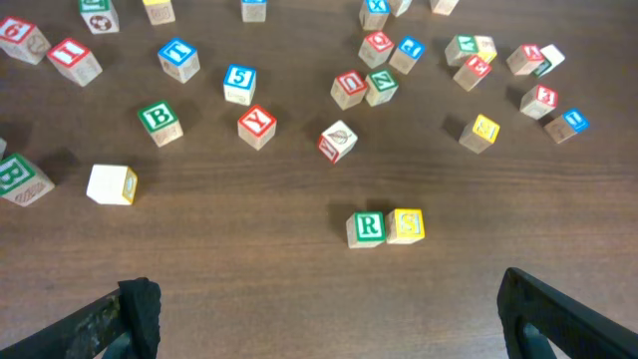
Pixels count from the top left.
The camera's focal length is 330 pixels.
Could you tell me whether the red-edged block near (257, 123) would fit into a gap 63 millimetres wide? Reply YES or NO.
YES
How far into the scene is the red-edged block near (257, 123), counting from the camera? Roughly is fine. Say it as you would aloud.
Three hundred forty-four millimetres
